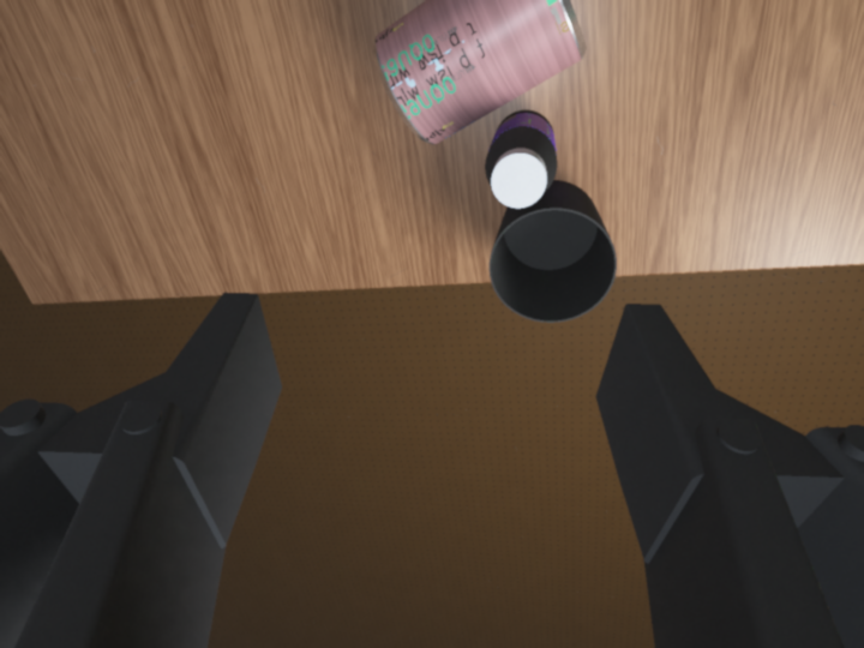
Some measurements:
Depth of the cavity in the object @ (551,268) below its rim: 3.0 inches
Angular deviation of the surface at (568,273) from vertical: 4°
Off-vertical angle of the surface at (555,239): 90°
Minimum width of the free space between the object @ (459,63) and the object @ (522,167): 0.4 inches
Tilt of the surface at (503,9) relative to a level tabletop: 13°
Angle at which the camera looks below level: 58°
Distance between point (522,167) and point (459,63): 2.8 inches
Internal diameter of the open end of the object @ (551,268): 3.1 inches
